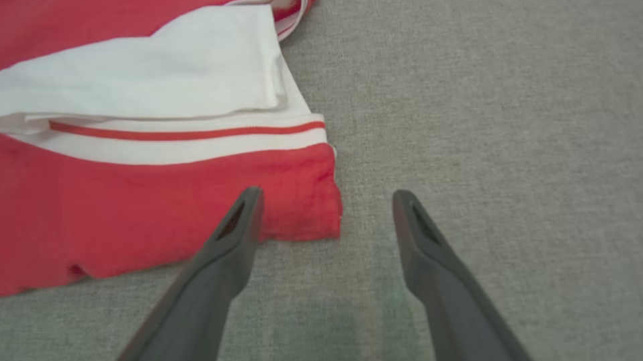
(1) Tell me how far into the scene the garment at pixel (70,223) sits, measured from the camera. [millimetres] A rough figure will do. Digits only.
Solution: 140
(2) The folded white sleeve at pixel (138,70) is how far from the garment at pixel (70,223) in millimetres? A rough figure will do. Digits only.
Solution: 72
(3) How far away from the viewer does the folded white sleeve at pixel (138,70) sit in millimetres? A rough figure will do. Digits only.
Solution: 145
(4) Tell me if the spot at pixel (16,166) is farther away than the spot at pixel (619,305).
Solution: Yes
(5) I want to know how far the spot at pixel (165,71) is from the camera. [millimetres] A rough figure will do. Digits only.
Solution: 146
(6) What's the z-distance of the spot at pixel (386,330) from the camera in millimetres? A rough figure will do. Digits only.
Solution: 123
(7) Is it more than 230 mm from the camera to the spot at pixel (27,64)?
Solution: No
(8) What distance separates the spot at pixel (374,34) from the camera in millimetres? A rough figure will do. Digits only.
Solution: 181
